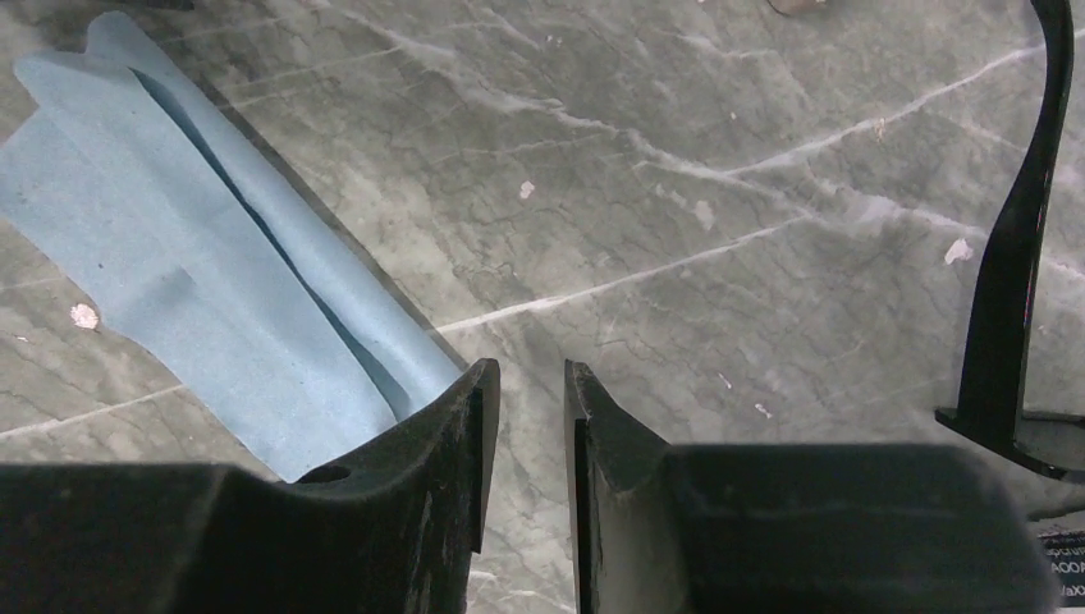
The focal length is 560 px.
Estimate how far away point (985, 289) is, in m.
0.16
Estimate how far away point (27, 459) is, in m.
0.16
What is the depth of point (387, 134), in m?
0.16
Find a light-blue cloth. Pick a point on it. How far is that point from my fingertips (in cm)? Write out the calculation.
Where the fingertips would meet: at (531, 374), depth: about 14.9 cm
Light-blue cloth: at (145, 195), depth: about 15.3 cm
Forward = object depth - fingertip depth = 15.3 - 14.9 = 0.4 cm
Right of the fingertips: about -10.8 cm
Down from the fingertips: about -4.9 cm
Straight-line distance = sqrt(forward^2 + right^2 + down^2) = sqrt(0.4^2 + (-10.8)^2 + (-4.9)^2) = 11.9 cm
